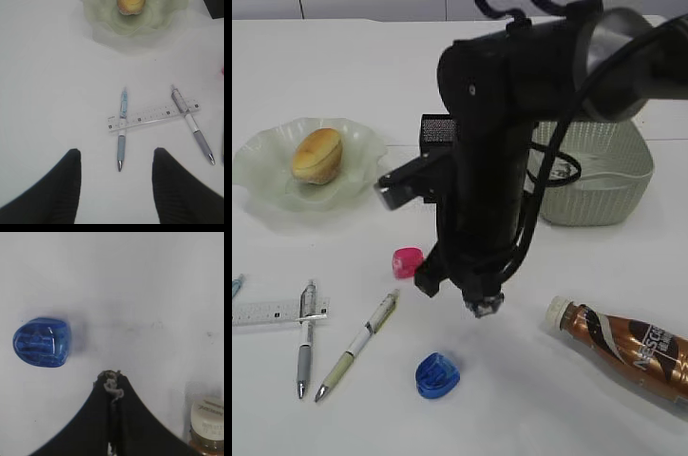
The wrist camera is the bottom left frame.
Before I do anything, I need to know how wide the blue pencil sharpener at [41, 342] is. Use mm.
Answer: It measures about 43 millimetres.
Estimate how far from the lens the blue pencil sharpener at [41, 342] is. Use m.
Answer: 0.177 metres from the camera.
